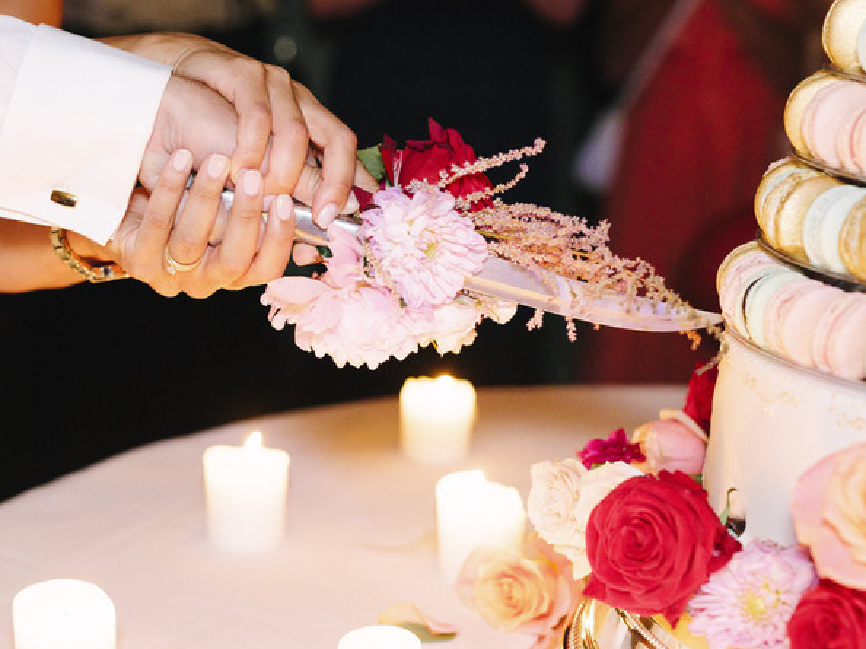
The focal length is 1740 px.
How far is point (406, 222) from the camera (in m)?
0.955
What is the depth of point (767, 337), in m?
0.875
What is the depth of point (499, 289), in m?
0.973
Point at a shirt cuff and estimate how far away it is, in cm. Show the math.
Location: (75, 133)
Opposite edges: (43, 223), (104, 45)
Size in the image = √((104 − 43)² + (223 − 45)²) = 188 px
Actual size ≈ 10.6 cm
Depth = focal length × actual size / size in the image = 1740 × 10.6 / 188 = 98.1 cm
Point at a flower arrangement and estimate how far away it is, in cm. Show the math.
Location: (439, 257)
Opposite edges: (261, 298), (605, 225)
Size in the image = √((605 − 261)² + (298 − 225)²) = 352 px
Actual size ≈ 19.5 cm
Depth = focal length × actual size / size in the image = 1740 × 19.5 / 352 = 96.4 cm
